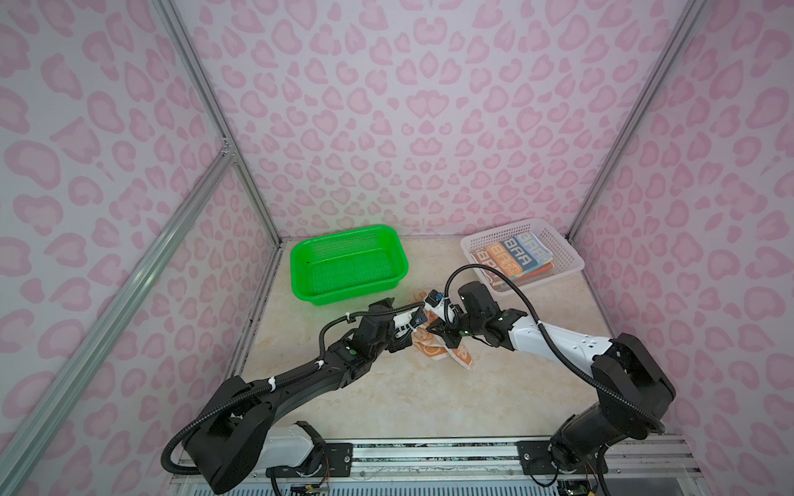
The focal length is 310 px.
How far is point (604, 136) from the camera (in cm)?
95.3
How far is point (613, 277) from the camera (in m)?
1.043
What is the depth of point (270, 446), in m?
0.509
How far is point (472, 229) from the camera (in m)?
1.239
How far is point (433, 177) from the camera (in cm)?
106.8
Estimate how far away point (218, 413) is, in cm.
43.6
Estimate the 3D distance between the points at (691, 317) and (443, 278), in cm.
66.9
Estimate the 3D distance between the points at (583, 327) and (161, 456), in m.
1.045
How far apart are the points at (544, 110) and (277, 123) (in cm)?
78.5
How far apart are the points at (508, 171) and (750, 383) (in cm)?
78.5
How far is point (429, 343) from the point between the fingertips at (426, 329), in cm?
8.9
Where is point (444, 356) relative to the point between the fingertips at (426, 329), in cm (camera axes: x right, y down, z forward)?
5.5, 8.8, 3.7
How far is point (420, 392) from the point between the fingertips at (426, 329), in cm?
17.7
